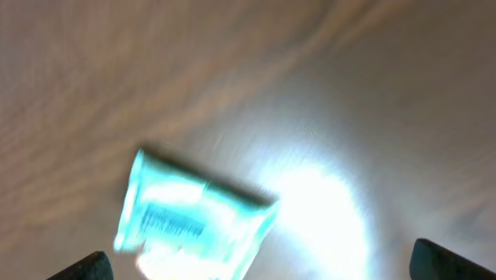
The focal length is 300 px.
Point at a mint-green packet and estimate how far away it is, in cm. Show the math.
Pixel: (188, 215)
Edge pixels: (125, 198), (257, 251)
Size in the image = √((257 - 125)² + (251 - 198)²) = 142 px
True size ≈ 13.4 cm
Distance from the camera = focal length · true size / size in the image = 300 · 13.4 / 142 = 28.3 cm
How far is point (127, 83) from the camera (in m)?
0.230
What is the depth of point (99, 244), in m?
0.305
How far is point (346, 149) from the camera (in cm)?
24.0
